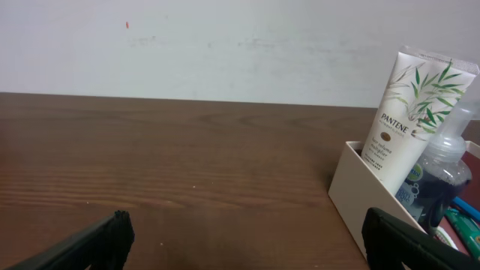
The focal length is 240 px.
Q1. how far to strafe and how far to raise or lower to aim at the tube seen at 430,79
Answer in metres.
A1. 0.173 metres to the right, 0.021 metres up.

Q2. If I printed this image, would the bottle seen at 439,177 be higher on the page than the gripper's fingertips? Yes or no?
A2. Yes.

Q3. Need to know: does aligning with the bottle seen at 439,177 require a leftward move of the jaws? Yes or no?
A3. No.

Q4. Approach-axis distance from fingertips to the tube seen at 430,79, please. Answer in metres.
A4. 0.150 metres.

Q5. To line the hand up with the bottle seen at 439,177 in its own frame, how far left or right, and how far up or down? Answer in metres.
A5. 0.212 metres to the right, 0.083 metres down.

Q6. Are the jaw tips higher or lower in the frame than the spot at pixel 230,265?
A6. Higher.

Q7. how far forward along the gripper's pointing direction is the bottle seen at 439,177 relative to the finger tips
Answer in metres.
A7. 0.143 metres.

